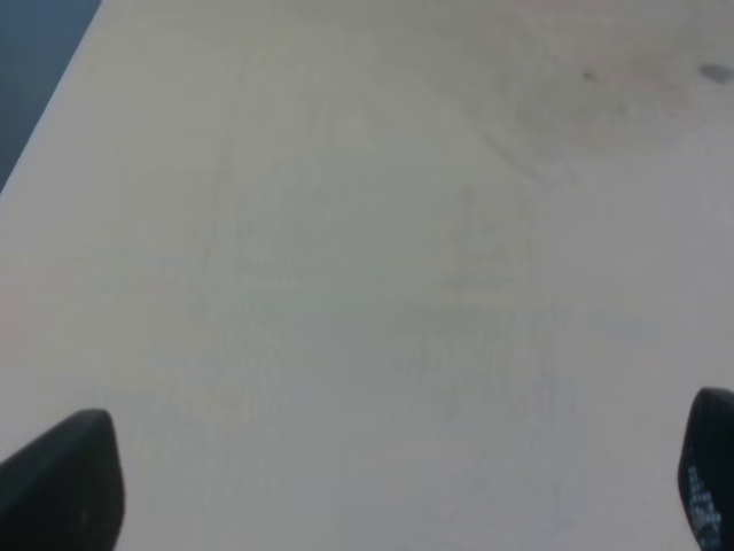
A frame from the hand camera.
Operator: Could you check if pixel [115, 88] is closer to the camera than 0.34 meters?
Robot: No
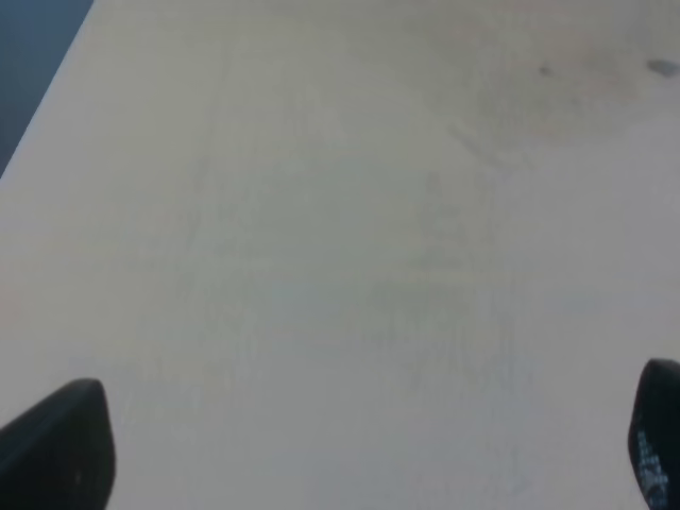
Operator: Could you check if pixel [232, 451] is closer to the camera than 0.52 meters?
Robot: Yes
